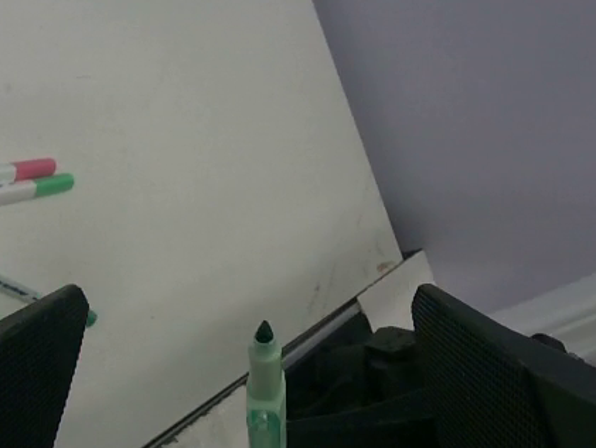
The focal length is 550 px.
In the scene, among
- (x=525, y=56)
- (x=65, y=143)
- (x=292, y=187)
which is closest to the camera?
(x=65, y=143)

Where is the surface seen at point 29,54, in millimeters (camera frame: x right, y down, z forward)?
(-194, -122, 389)

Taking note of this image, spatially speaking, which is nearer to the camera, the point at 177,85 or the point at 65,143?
the point at 65,143

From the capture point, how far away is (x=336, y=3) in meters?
0.76

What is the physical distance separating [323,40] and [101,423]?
0.55m

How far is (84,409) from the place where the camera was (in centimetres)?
35.4

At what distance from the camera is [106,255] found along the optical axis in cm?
39.7

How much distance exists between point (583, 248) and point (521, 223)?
7.5 centimetres

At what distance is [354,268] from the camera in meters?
0.65

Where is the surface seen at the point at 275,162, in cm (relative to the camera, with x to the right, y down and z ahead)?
(-2.4, -6.5, 58.4)

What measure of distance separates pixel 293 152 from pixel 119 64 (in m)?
0.22

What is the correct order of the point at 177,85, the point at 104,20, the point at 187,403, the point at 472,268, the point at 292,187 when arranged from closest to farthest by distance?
the point at 187,403 → the point at 104,20 → the point at 177,85 → the point at 292,187 → the point at 472,268

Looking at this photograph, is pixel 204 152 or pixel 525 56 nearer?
pixel 204 152

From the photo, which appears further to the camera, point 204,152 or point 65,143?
point 204,152

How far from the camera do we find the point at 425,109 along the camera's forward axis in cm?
73.2

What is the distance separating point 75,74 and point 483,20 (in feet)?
1.59

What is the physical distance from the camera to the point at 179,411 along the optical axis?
1.355 ft

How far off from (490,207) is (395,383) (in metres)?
0.35

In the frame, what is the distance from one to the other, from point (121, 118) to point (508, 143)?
18.51 inches

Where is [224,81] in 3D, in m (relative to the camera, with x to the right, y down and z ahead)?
(-0.074, -0.142, 0.553)

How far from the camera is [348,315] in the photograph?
23.99 inches

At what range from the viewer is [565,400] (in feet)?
0.25

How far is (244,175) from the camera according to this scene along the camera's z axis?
0.54 m
